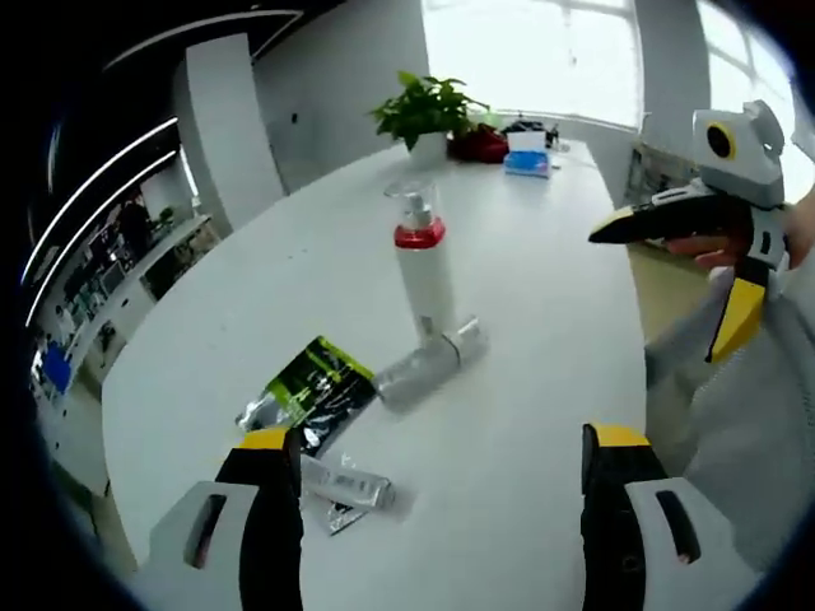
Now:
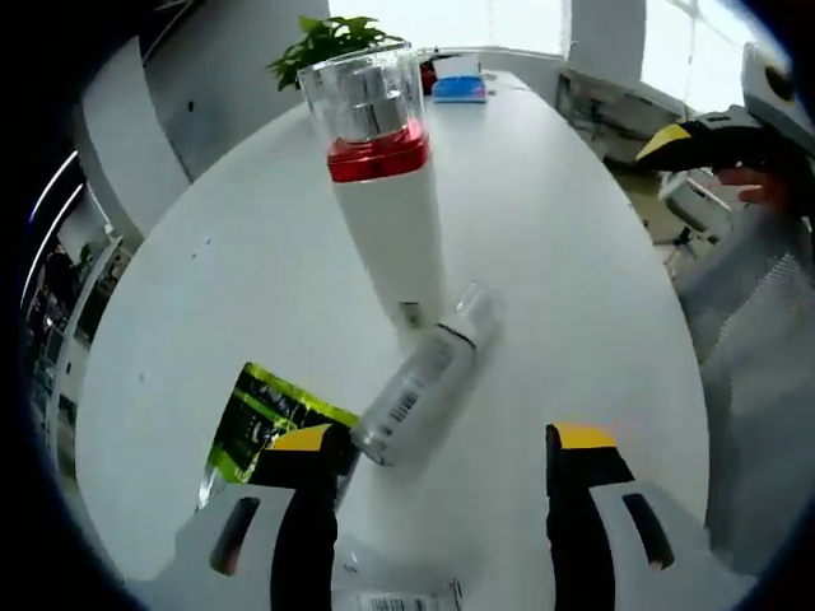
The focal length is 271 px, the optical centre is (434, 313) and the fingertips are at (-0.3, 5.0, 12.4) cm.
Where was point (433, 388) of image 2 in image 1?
[427, 367]
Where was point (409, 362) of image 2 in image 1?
[418, 351]
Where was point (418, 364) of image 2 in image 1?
[425, 354]
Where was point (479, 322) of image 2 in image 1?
[466, 341]
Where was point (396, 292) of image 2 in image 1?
[420, 310]
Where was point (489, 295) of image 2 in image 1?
[479, 326]
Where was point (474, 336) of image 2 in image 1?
[460, 348]
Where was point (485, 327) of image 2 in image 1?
[470, 344]
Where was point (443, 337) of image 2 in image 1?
[442, 343]
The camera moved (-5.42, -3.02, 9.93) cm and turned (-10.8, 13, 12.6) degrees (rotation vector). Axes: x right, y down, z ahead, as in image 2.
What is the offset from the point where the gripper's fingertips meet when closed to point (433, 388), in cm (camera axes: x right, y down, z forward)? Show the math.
Match in image 1: (427, 367)
Lens distortion: small
Without the rotation = (427, 367) rotated by (10.8, -13, -12.6) degrees = (372, 323)
Parallax in y = 323 − 388 = -65 px
Pixels from centre = 323 − 313 = 10 px
Depth = (focal length × move down − pixels from centre × move ahead) ÷ parallax = (271 × (-3.02) − 10 × 9.93) ÷ (-65) = (-818.42 − 99.3) ÷ (-65) = -917.72 ÷ (-65) = 14.1 cm
Right of the camera = (x − centre x) × depth ÷ focal length = (433 − 434) × 14.1 ÷ 271 = -0.1 cm
Down from the camera = (y − centre y) × depth ÷ focal length = (388 − 313) × 14.1 ÷ 271 = 3.9 cm
Offset = (right, down, depth) − fingertips = (-0.1, 3.9, 14.1) − (-0.3, 5.0, 12.4) = (0.2, -1.1, 1.7) cm
Is that point where the fingertips would close? no
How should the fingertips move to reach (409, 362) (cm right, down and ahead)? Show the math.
Match in image 1: (418, 351)
Lens distortion: small
Without the rotation = (418, 351) rotated by (10.8, -13, -12.6) degrees = (359, 310)
Parallax in y = 310 − 362 = -52 px
Pixels from centre = 310 − 313 = -3 px
Depth = (focal length × move down − pixels from centre × move ahead) ÷ parallax = (271 × (-3.02) − (-3) × 9.93) ÷ (-52) = (-818.42 − (-29.79)) ÷ (-52) = -788.63 ÷ (-52) = 15.2 cm
Right of the camera = (x − centre x) × depth ÷ focal length = (409 − 434) × 15.2 ÷ 271 = -1.4 cm
Down from the camera = (y − centre y) × depth ÷ focal length = (362 − 313) × 15.2 ÷ 271 = 2.7 cm
Offset = (right, down, depth) − fingertips = (-1.4, 2.7, 15.2) − (-0.3, 5.0, 12.4) = (-1.1, -2.3, 2.8) cm
Is that point where the fingertips would close? no
